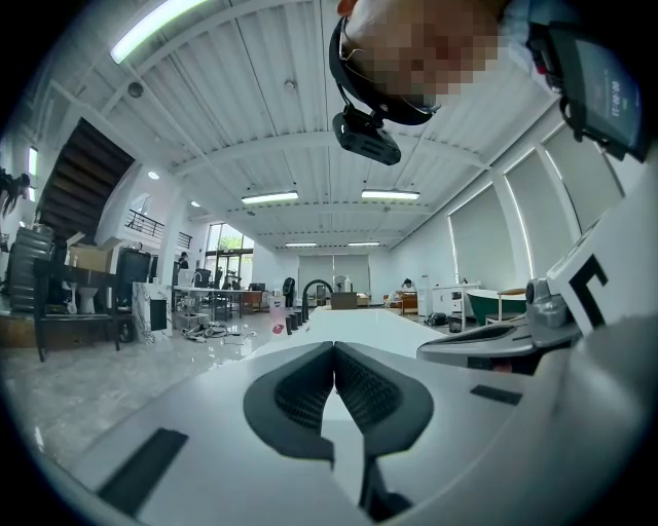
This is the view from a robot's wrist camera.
- Is the distance from the camera to pixel (328, 134) smaller than the distance from the camera to pixel (372, 181)? Yes or no?
- Yes
- What's the distance to pixel (385, 126) from the camera position? Reply in plain English.
- 1.66 m.
- Estimate depth: pixel (409, 165). Reply in plain English.
- The depth is 2.35 m.
- What's the camera's distance to pixel (236, 335)? Reply in plain English.
- It's about 2.28 m away.
